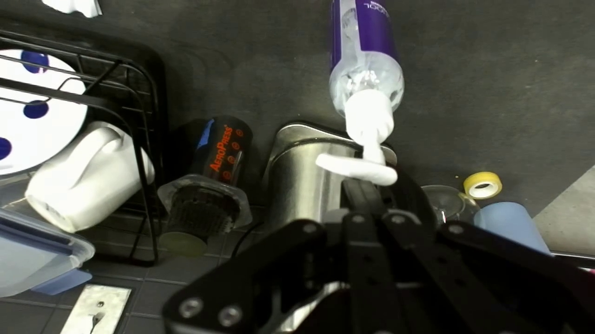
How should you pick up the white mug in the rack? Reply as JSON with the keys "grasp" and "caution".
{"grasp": "close gently on the handle or rim", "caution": "lift it slowly clear of the rack wires so it doesn't knock or chip"}

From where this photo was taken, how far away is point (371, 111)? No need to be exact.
19 centimeters

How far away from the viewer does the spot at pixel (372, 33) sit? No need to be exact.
22 centimeters

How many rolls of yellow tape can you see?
Just one

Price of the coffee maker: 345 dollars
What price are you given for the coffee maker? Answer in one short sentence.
The coffee maker's price is 345 dollars.

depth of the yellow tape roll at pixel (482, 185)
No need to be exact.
48 centimeters

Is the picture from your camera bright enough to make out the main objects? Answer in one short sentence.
Yes, the main objects are easy to make out, although the black gripper and the dark counter show little detail.

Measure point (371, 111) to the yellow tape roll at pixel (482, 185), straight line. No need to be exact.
37 centimeters

